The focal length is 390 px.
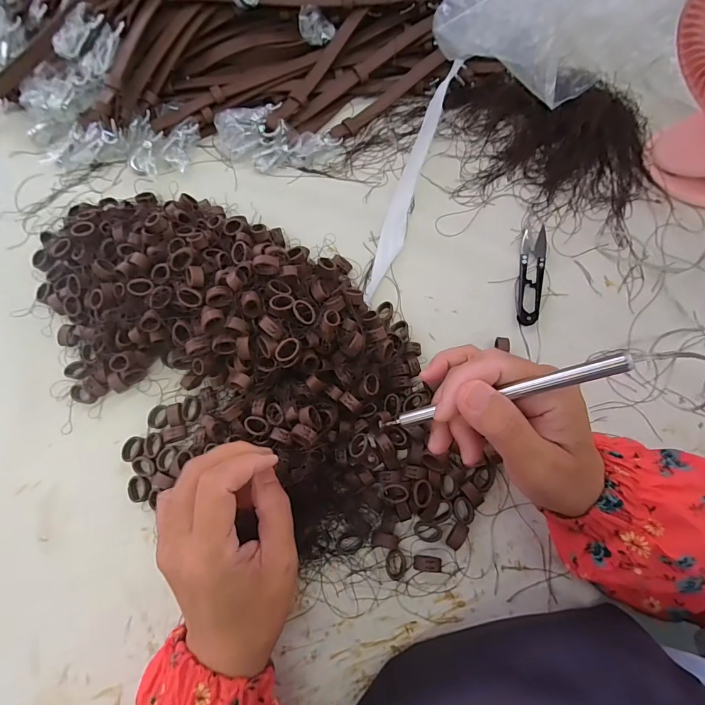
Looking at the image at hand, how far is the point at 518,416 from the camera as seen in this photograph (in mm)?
192

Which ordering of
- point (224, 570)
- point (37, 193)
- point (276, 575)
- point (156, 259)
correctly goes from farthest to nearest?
point (37, 193) > point (156, 259) > point (276, 575) > point (224, 570)

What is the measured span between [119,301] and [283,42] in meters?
0.330

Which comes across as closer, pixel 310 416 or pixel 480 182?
pixel 310 416

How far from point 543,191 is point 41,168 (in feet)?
1.719

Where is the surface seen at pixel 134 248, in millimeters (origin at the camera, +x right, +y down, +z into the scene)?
(-196, -94, 348)

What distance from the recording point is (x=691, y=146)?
0.369m

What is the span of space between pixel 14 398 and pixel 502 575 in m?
0.443

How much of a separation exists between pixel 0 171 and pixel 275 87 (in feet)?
1.008

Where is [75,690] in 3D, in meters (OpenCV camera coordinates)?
(-0.200, 0.244, 0.279)

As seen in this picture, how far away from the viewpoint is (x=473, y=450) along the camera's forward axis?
0.224 metres

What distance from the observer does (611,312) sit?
35.4cm

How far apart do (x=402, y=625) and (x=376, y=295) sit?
0.891ft

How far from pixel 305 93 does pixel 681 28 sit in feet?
1.086

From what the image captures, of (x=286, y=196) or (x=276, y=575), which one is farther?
(x=286, y=196)

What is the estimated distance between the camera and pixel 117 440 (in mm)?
333

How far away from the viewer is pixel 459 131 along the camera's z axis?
413mm

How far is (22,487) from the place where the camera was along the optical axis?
1.069 ft

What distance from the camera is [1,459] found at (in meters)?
0.334

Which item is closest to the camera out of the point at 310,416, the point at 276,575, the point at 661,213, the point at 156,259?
the point at 276,575

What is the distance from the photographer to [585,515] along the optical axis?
0.227 m

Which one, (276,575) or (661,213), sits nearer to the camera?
(276,575)

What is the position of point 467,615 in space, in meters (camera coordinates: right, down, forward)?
(0.086, 0.196, 0.289)
